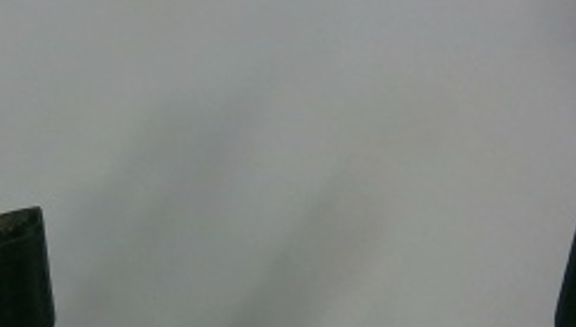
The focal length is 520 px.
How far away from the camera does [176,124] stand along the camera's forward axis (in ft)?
0.892

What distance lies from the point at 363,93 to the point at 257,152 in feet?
0.223

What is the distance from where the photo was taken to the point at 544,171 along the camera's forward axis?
10.83 inches

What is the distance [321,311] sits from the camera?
237 millimetres

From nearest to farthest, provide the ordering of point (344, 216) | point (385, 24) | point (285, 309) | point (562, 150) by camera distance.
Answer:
point (285, 309), point (344, 216), point (562, 150), point (385, 24)

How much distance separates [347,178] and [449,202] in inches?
2.06

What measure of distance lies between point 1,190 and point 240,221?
0.400 ft

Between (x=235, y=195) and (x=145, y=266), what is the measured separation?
0.056 metres

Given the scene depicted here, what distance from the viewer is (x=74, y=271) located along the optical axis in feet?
0.776

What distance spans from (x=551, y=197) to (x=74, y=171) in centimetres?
24.3

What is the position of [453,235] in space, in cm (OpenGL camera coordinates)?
(8.1, -3.6, -25.7)

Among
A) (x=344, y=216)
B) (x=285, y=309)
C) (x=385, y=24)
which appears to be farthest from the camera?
(x=385, y=24)

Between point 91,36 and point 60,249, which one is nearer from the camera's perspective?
point 60,249

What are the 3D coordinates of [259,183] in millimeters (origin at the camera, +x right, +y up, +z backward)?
(-15, -11, -261)

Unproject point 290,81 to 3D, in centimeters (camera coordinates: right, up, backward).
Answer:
(0.1, 4.4, -28.7)

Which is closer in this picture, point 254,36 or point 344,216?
point 344,216

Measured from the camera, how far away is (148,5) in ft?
0.987

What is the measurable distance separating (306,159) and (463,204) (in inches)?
3.23

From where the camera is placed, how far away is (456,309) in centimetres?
24.2

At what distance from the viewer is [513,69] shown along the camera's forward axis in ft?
0.982

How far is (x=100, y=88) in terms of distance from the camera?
0.910ft

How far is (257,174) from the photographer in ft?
0.864

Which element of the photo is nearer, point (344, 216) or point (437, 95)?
point (344, 216)
